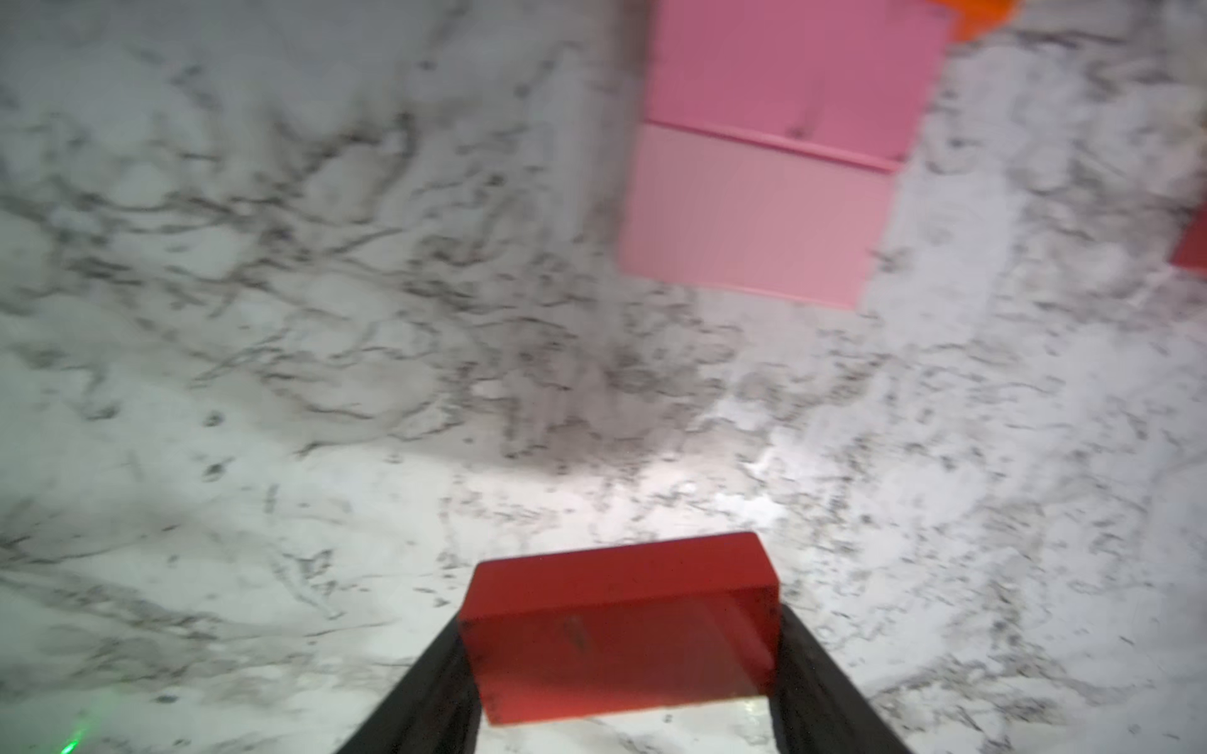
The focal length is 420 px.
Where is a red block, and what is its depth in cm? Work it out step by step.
Position in the image: (593, 632)
Opposite edges: (466, 646), (779, 611)
Apparent span = √((779 − 466)² + (646 − 611)²) = 315 px
Real span ≈ 5.7 cm
Distance = focal length × real span / apparent span = 420 × 5.7 / 315 = 7.6 cm
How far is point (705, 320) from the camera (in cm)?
11.6
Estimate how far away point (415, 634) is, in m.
0.15
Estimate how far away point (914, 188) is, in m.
0.11
